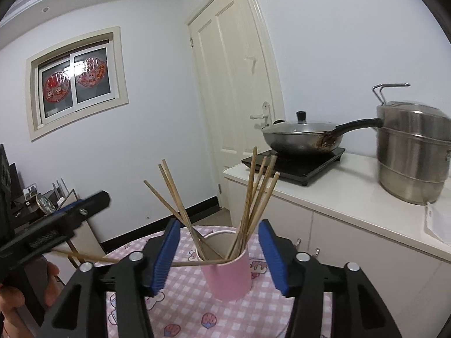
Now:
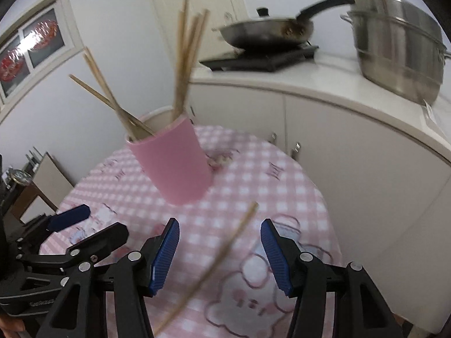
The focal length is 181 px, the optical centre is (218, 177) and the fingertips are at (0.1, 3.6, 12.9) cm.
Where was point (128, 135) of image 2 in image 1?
[196, 249]
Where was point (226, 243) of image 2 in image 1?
[259, 331]
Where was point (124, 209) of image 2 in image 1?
[173, 293]
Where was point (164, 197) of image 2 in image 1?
[211, 292]
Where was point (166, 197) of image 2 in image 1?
[214, 293]
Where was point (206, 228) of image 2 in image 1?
[245, 320]
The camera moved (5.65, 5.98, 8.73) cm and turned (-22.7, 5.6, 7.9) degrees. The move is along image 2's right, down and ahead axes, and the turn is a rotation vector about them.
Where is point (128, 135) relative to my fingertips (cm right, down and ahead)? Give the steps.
Same point in image 1: (196, 249)
Lens distortion: too large to triangulate
Estimated depth ≈ 19.5 cm
Right of the camera ≈ -11.0 cm
Down from the camera ≈ -5.1 cm
From the fingertips = (right, down, depth) - fingertips = (-11.0, -5.1, 19.5) - (0.1, 3.6, 12.9) = (-11.1, -8.7, 6.6) cm
Between the fingers? no
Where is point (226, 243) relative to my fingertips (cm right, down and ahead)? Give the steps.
Same point in image 1: (259, 331)
Lens distortion: too large to triangulate
Estimated depth ≈ 18.2 cm
Right of the camera ≈ 0.8 cm
Down from the camera ≈ 7.0 cm
From the fingertips = (right, down, depth) - fingertips = (0.8, 7.0, 18.2) - (0.1, 3.6, 12.9) = (0.7, 3.4, 5.3) cm
Between the fingers? no
